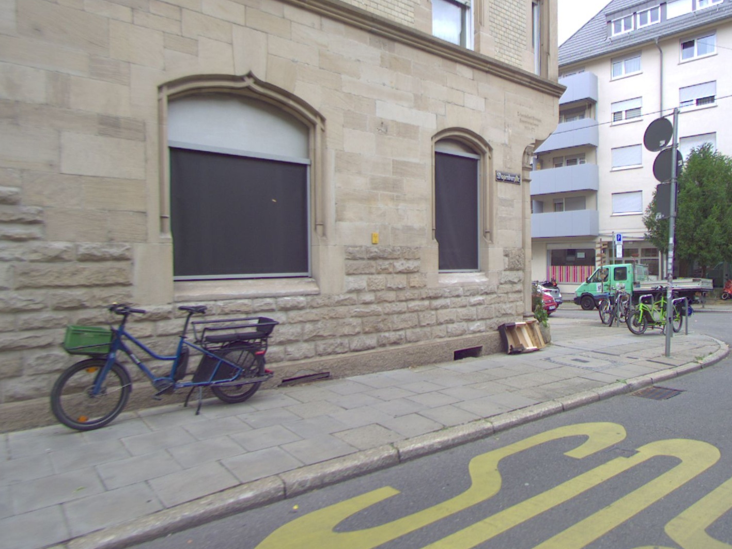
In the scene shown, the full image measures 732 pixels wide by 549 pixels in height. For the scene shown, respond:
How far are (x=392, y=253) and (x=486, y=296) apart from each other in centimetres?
216

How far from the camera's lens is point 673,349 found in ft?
27.8

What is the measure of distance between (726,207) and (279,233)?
2588 cm

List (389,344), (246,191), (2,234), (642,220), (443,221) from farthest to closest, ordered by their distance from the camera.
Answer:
(642,220), (443,221), (389,344), (246,191), (2,234)

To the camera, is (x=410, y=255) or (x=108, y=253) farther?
(x=410, y=255)

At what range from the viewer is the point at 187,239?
19.5ft

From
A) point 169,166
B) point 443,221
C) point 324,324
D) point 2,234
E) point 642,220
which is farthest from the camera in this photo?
point 642,220

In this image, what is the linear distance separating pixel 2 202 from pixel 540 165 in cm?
3512

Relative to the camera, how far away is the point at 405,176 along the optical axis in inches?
298

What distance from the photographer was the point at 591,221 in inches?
1263

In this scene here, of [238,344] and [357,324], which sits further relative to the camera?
[357,324]

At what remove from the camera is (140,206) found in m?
5.48

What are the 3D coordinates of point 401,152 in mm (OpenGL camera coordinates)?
(523, 1729, -7486)

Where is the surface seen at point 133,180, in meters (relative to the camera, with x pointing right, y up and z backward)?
(-2.37, 0.93, -5.43)

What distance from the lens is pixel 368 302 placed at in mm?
7153

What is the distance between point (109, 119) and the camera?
5300 millimetres

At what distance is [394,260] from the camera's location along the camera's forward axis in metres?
7.45

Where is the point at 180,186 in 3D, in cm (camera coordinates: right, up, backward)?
(-207, 95, -591)

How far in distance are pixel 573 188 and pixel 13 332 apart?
114 ft

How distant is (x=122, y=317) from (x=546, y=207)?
34.7m

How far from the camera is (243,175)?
6313 millimetres

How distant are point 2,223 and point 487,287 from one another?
21.5ft

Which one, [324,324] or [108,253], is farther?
[324,324]
